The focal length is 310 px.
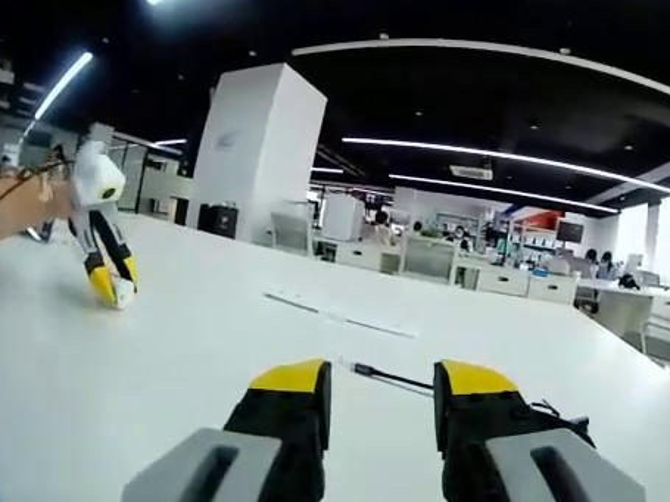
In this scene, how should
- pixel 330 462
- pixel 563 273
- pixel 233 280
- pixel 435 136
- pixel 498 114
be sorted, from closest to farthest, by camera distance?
pixel 330 462, pixel 233 280, pixel 563 273, pixel 498 114, pixel 435 136

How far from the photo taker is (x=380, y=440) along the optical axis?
20.8cm

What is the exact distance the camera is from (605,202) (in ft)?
13.837

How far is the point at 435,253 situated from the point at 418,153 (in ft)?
10.002

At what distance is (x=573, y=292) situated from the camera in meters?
1.901

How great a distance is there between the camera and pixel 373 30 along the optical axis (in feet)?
8.138

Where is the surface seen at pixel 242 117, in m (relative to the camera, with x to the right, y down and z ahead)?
(-1.107, -1.497, 3.224)

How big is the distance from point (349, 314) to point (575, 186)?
5746mm

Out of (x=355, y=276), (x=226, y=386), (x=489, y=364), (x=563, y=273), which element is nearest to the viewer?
(x=226, y=386)

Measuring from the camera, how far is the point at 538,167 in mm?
4213

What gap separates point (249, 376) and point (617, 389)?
0.452 meters

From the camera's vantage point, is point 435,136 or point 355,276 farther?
point 435,136

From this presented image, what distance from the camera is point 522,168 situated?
434.0 centimetres

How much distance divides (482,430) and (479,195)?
527.5 centimetres

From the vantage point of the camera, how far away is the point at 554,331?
0.534 m

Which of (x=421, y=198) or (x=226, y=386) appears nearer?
(x=226, y=386)

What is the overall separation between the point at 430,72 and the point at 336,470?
11.864ft

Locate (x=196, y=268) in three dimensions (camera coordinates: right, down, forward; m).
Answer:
(-0.338, 0.046, 0.704)

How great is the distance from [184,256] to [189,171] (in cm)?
337.9

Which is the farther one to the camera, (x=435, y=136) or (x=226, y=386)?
(x=435, y=136)

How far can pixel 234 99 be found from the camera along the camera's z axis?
330.2 cm

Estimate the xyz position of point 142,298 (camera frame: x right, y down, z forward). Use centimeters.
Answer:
(-30.4, 7.7, 41.6)

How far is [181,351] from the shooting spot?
0.297 m
